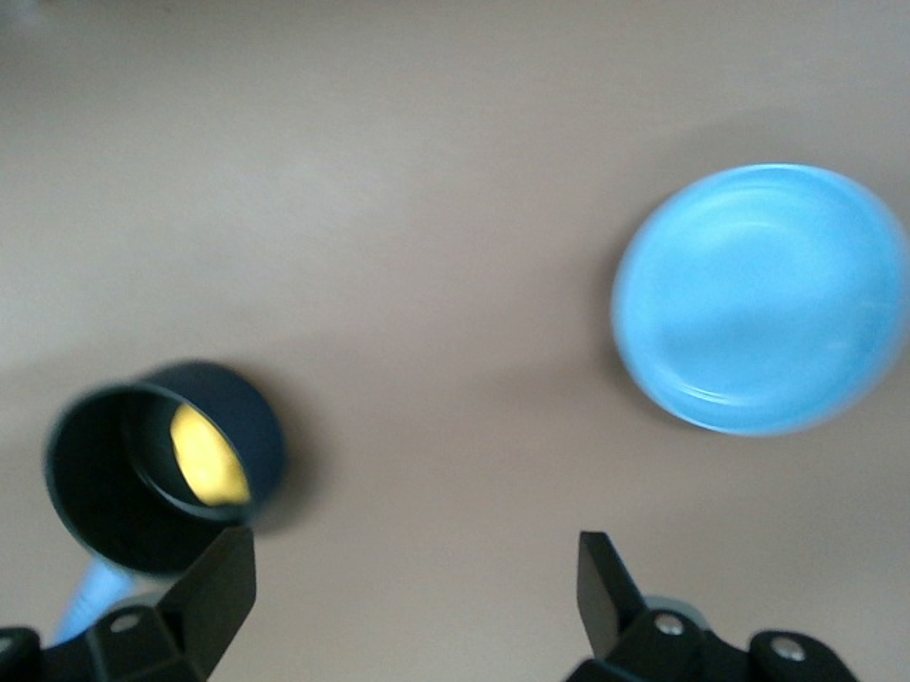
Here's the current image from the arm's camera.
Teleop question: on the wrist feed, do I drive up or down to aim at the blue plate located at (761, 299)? Up
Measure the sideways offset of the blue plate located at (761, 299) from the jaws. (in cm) Right: 24.4 cm
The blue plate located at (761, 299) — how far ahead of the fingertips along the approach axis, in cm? 25.9 cm
